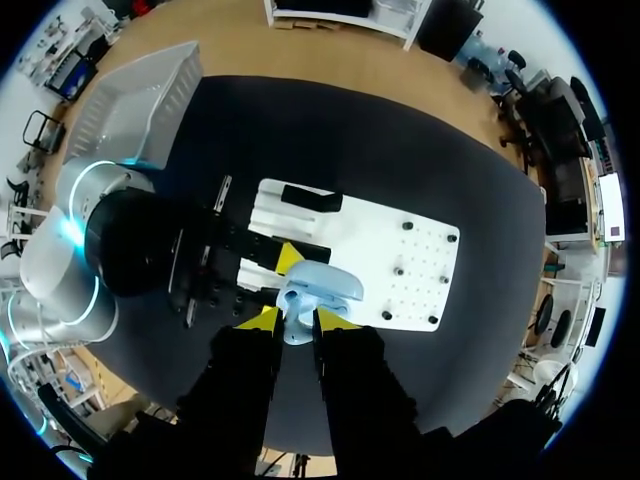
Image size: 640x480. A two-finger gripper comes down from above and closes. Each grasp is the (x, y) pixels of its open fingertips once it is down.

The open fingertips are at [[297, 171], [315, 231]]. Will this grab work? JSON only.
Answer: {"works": true}

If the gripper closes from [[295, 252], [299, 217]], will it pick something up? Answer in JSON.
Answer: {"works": false, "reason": "misses"}

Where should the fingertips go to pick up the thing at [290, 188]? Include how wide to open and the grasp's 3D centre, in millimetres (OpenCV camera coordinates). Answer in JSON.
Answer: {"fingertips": [[306, 219], [314, 185]], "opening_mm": 42, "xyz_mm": [5, -38, 252]}

